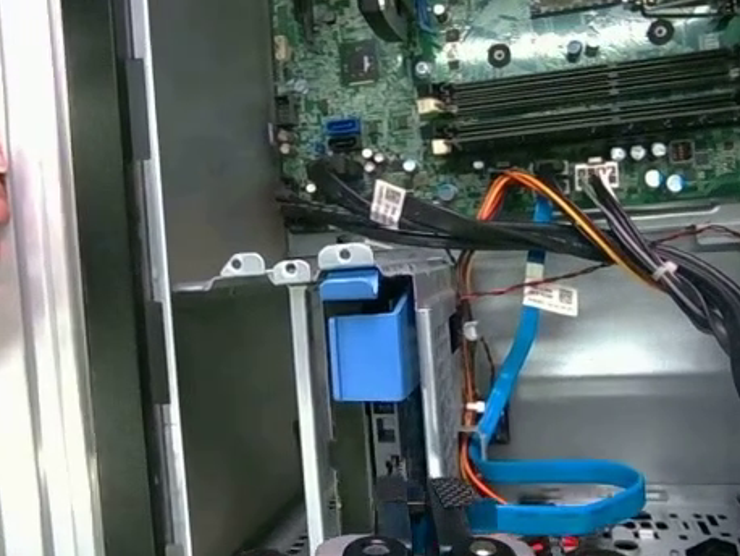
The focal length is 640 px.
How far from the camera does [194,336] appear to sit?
0.813ft

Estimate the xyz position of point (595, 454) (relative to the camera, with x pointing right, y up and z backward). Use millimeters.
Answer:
(117, -92, -331)

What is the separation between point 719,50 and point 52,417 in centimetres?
43.7

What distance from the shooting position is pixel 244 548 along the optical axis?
0.273 metres

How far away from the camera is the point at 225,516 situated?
0.838ft

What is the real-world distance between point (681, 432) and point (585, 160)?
145 mm

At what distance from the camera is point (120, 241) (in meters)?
0.196

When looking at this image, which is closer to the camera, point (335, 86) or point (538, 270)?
point (538, 270)

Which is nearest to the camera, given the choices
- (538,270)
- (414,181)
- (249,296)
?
(538,270)

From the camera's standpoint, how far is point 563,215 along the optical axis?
0.274m

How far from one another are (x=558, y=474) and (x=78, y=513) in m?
0.336

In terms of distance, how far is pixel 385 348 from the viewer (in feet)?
0.635

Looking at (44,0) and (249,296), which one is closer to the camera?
(249,296)

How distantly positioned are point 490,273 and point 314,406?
0.146 meters

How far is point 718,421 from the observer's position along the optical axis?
31.4cm

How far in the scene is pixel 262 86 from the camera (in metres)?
0.330

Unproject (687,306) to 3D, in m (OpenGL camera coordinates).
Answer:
(0.122, -0.011, -0.244)
